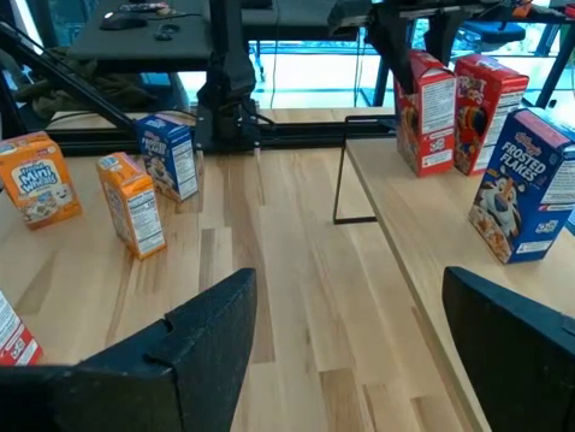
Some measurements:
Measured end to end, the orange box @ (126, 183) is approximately 5.5 in.
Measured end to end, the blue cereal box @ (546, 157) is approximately 4.9 in.
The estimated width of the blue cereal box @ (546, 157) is 3.1 in.
